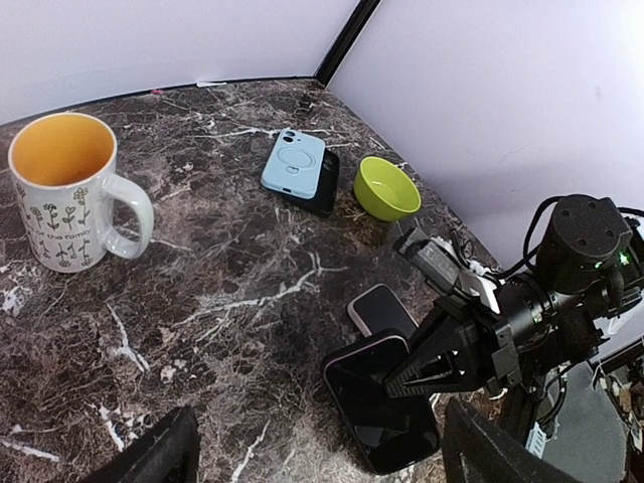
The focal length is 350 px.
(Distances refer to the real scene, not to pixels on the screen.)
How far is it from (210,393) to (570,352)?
532 millimetres

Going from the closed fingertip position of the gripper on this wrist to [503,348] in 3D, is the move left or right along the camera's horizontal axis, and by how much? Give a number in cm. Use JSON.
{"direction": "right", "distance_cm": 13.6}

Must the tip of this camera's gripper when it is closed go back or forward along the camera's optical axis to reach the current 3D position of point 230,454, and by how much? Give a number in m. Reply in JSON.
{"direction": "forward", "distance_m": 0.154}

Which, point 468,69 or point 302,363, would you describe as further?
point 468,69

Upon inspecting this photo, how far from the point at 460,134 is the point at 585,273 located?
0.556 m

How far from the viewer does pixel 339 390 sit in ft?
0.905

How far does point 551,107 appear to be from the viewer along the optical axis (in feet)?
1.727

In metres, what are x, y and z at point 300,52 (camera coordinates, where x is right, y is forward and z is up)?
(-0.029, 0.696, 0.426)

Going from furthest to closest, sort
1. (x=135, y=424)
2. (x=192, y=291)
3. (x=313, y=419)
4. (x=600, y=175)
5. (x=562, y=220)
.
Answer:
(x=600, y=175) → (x=192, y=291) → (x=313, y=419) → (x=135, y=424) → (x=562, y=220)

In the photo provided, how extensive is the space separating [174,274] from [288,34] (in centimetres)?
54.9

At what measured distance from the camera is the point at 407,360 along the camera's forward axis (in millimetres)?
261

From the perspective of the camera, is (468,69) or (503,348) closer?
(503,348)

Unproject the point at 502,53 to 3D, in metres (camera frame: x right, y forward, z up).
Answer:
(0.379, 0.549, 0.378)

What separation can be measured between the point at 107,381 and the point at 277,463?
0.160 metres

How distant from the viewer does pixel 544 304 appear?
0.238 meters

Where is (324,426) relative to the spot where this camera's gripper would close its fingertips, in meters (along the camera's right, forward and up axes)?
(0.008, 0.206, -0.121)

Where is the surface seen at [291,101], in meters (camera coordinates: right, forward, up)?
(-0.043, 0.634, 0.276)

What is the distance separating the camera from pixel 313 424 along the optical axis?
296 millimetres

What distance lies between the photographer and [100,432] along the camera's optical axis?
0.676ft

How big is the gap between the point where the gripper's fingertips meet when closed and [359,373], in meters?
0.190

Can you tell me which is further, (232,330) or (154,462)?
(232,330)

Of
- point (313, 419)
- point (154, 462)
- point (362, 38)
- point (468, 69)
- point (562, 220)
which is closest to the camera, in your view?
point (154, 462)

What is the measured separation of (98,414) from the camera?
21.4 cm

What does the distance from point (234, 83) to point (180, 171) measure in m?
0.276

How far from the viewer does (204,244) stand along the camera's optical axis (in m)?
0.359

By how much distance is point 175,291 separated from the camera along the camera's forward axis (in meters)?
0.312

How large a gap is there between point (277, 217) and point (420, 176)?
1.518 feet
